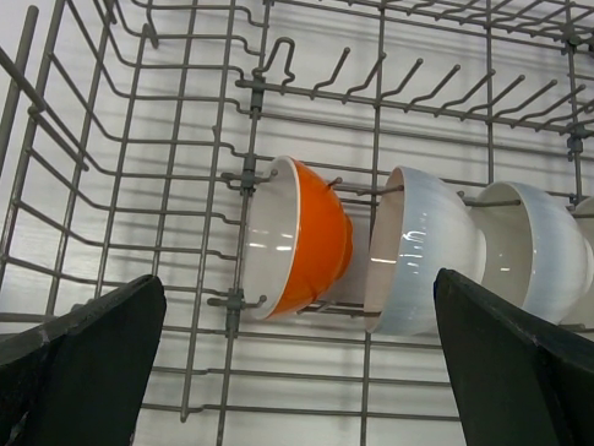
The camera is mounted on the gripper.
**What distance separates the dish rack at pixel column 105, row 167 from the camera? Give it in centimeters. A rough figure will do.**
40 cm

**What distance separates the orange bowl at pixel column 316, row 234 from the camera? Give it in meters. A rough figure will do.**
0.30 m

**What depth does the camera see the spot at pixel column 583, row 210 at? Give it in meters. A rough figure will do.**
0.38 m

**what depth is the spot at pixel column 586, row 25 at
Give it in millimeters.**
489 mm

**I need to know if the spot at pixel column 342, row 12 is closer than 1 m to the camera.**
yep

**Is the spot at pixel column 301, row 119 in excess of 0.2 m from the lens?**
yep

